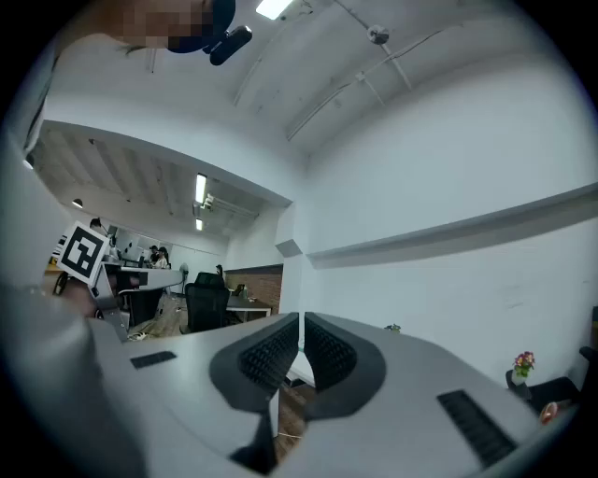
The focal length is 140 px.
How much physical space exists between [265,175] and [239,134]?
0.654 metres

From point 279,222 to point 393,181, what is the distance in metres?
1.402

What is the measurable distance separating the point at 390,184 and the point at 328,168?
91.8 cm

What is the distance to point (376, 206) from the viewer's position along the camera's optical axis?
3.361ft

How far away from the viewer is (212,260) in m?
5.831

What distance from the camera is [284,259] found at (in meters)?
1.875

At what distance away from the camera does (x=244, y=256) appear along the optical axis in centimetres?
371.1

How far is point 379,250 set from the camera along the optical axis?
107.8cm

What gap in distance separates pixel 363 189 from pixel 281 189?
0.971 meters

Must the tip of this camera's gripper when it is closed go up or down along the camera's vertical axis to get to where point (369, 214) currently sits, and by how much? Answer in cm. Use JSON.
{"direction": "up", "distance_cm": 28.4}

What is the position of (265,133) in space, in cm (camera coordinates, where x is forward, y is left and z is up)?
(168.5, 50.1, 154.7)

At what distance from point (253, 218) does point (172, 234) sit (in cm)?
452.6

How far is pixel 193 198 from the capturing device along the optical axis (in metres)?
4.266

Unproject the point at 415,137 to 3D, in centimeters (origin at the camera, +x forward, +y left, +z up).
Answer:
(81.5, -94.0, 87.0)

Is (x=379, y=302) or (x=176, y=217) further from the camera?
(x=176, y=217)

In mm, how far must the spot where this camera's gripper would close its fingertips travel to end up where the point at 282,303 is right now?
1697

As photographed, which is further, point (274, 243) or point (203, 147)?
point (274, 243)

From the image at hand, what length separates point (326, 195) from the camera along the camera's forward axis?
1548mm

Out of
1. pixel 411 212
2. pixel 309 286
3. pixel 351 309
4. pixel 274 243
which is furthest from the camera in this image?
pixel 274 243

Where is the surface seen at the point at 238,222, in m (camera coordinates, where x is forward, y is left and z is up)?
(4.889, 2.276, 0.745)

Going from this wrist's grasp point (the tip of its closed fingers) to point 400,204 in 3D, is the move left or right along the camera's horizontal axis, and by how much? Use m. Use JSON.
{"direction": "right", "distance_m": 0.710}

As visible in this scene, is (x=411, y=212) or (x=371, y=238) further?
(x=371, y=238)

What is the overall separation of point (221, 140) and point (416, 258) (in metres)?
2.191

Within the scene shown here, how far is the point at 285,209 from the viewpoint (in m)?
1.866

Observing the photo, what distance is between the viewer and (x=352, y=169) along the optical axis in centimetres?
131.9

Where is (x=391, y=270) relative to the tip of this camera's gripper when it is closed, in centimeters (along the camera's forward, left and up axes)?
(85.2, -69.4, -15.3)

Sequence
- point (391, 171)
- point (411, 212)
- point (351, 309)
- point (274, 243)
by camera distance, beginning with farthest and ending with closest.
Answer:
point (274, 243)
point (351, 309)
point (391, 171)
point (411, 212)
